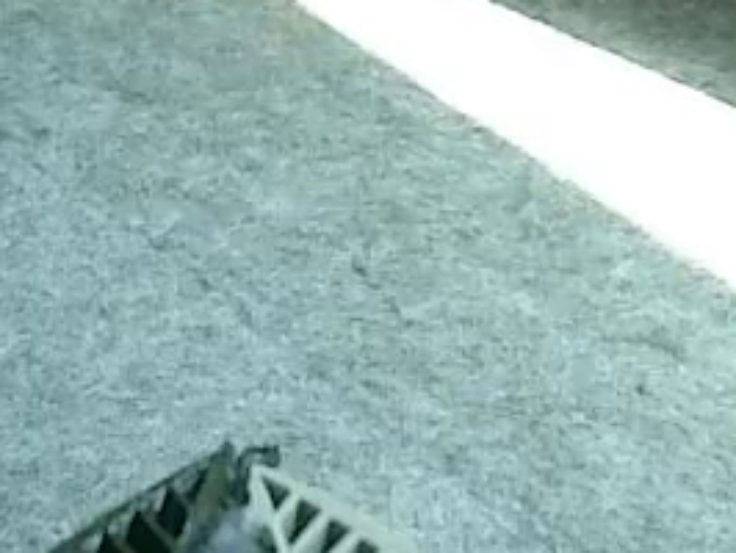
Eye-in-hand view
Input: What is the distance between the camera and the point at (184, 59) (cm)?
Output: About 36.7 cm
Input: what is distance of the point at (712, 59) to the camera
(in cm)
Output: About 39.7 cm
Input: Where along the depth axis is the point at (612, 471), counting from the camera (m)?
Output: About 0.266 m
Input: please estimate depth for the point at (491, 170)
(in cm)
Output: About 34.2 cm
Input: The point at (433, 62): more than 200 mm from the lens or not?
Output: Yes
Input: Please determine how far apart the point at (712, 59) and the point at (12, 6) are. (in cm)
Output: About 21.7 cm
